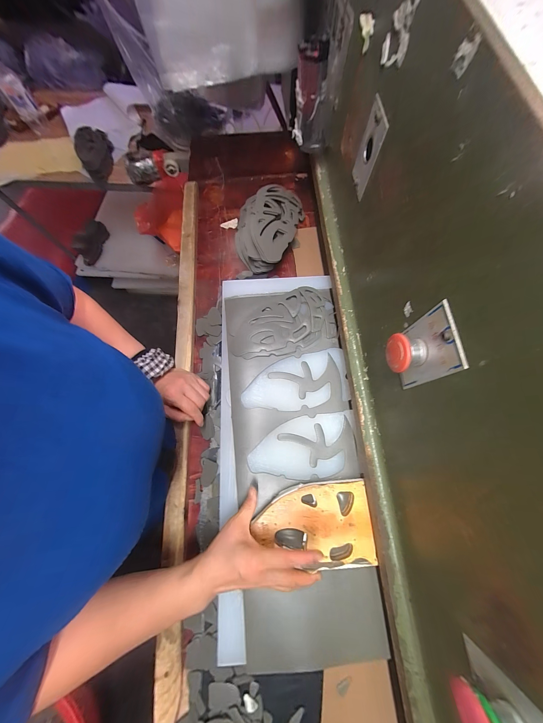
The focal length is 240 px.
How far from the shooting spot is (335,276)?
427 millimetres

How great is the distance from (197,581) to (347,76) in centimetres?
75.3

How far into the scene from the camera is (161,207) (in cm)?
88.3

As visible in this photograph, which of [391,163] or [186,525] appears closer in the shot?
[391,163]

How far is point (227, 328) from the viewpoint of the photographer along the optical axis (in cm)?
44.8

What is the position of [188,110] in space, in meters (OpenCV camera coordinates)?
(-0.286, -0.863, 0.809)

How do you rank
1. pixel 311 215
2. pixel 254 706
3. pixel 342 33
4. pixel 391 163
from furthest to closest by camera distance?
pixel 311 215, pixel 342 33, pixel 254 706, pixel 391 163

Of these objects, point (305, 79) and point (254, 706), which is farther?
point (305, 79)

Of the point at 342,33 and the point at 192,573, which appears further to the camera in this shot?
the point at 342,33

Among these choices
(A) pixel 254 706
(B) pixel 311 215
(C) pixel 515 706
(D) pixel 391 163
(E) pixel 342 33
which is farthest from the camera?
(B) pixel 311 215

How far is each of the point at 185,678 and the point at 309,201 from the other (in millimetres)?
932

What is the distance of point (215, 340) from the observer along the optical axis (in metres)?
0.49

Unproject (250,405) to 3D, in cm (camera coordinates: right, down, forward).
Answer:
(-3.7, 7.7, 41.0)

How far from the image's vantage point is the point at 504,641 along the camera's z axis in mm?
165

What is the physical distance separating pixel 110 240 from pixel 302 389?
1.40 metres

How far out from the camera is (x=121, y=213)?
3.910ft

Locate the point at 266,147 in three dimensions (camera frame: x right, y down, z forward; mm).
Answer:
(-13, -595, 653)

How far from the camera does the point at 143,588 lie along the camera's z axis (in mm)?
285

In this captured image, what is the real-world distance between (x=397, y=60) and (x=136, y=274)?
1.34 metres

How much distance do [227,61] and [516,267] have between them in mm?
571

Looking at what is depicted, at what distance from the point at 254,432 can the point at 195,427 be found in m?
0.13

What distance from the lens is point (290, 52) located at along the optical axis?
0.44m

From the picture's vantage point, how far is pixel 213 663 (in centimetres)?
33.5
